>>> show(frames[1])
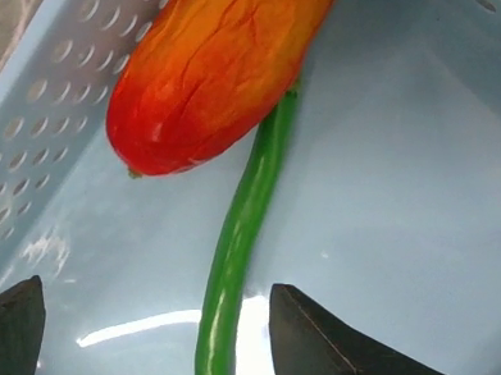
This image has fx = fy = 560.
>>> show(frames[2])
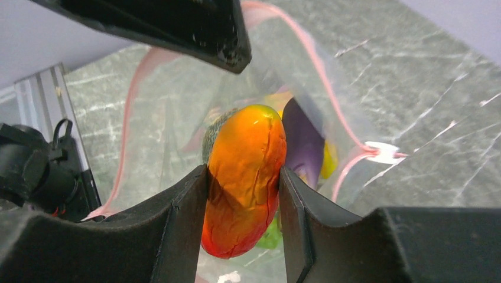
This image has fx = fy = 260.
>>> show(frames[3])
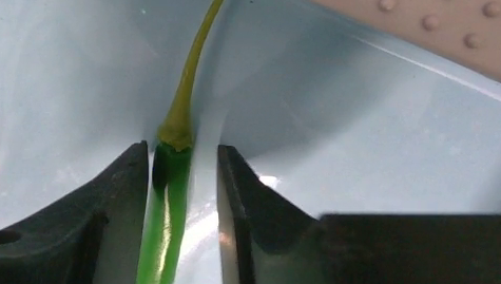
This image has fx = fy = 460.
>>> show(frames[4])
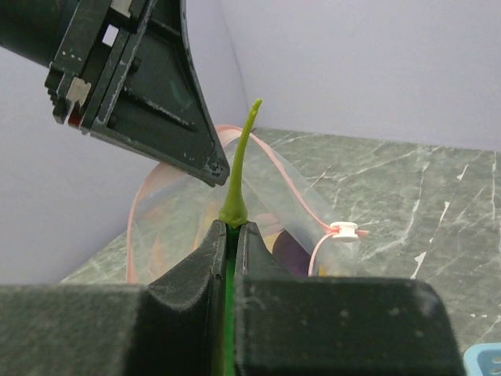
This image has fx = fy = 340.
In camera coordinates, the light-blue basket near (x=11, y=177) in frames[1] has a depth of 19.5 cm.
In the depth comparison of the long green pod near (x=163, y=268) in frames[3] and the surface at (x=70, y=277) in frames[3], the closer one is the surface at (x=70, y=277) in frames[3].
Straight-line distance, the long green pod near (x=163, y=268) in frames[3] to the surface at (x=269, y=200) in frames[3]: 8.5 cm.
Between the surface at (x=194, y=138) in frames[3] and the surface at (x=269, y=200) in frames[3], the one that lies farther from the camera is the surface at (x=194, y=138) in frames[3].
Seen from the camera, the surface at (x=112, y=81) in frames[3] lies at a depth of 14.2 cm.
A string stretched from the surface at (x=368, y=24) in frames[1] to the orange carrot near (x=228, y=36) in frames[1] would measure 6.8 cm.
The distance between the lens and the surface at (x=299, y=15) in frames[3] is 13.7 cm.
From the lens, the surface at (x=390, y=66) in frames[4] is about 61.5 cm away.
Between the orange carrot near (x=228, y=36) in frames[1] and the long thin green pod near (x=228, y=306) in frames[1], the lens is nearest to the orange carrot.
